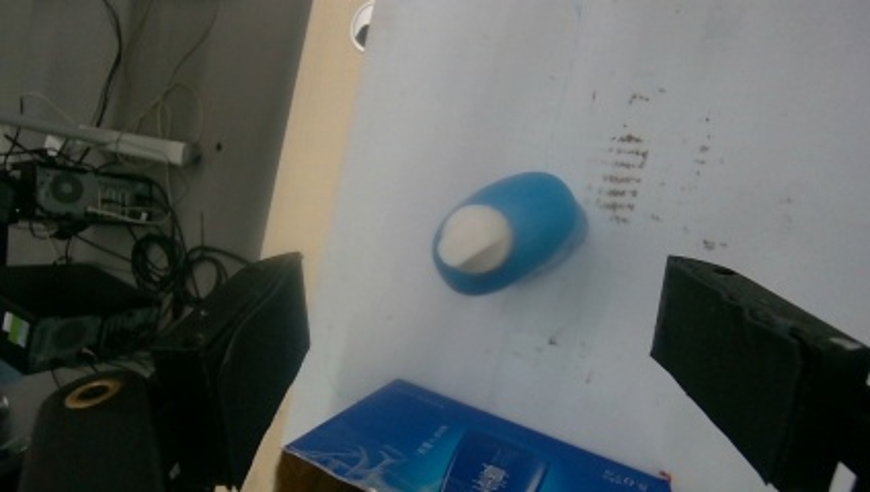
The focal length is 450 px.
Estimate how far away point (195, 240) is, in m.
1.39
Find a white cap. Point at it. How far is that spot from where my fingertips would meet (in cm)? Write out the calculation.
Where the fingertips would meet: pixel (473, 276), depth ≈ 11.4 cm
White cap: pixel (472, 236), depth ≈ 20.9 cm
Ahead = object depth − fingertip depth = 20.9 − 11.4 = 9.5 cm
Right of the fingertips ≈ 0.8 cm
Down from the fingertips ≈ -1.2 cm
Total distance = √(ahead² + right² + down²) = √(9.5² + 0.8² + (-1.2)²) = 9.6 cm
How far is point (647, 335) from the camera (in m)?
0.36
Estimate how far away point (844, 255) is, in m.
0.32
